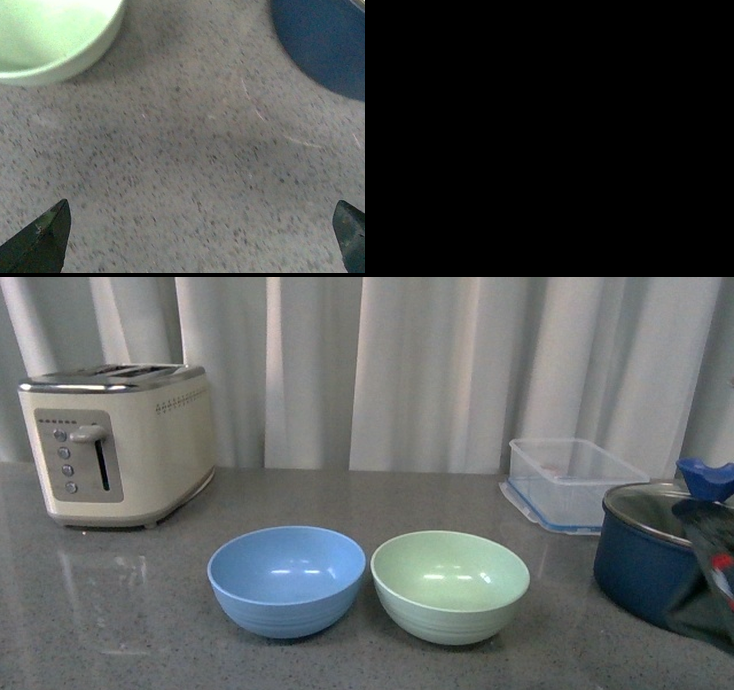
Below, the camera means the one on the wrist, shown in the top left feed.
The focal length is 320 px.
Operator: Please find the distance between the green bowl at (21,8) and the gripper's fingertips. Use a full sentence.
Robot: Measured at the fingertips, my distance to the green bowl at (21,8) is 0.238 m.
